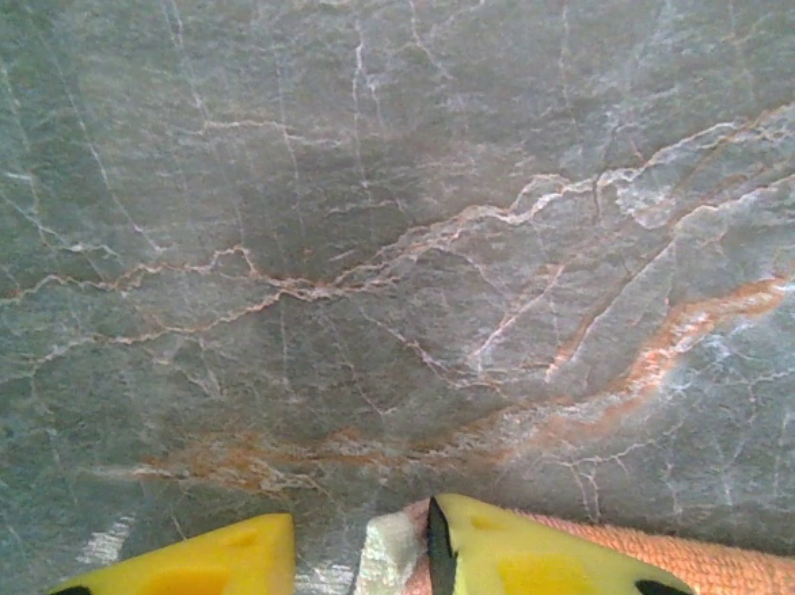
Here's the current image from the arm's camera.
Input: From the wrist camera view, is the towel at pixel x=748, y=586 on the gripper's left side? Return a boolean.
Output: false
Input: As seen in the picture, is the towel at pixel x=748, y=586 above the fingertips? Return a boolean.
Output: false
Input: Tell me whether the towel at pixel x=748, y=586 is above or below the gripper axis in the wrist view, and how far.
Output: 1.1 centimetres down
